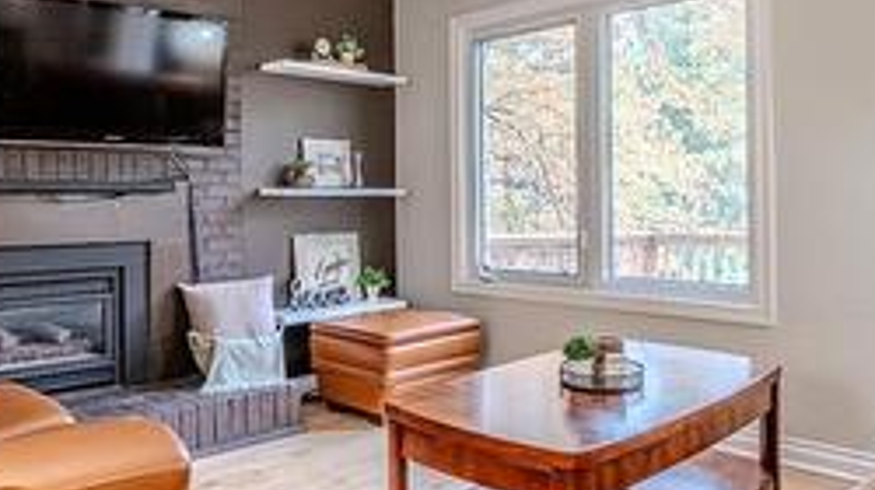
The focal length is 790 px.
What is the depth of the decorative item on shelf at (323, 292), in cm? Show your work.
Edge pixels: (288, 296), (360, 291)
Physical span ≈ 39.4 cm
Apparent span = √((360 − 288)² + (296 − 291)²) = 72 px
Distance = focal length × physical span ÷ apparent span = 790 × 39.4 ÷ 72 = 432.3 cm
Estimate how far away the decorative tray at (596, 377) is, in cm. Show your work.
Edge pixels: (559, 374), (644, 374)
Physical span ≈ 25.5 cm
Apparent span = 644 − 559 = 85 px
Distance = focal length × physical span ÷ apparent span = 790 × 25.5 ÷ 85 = 237.0 cm
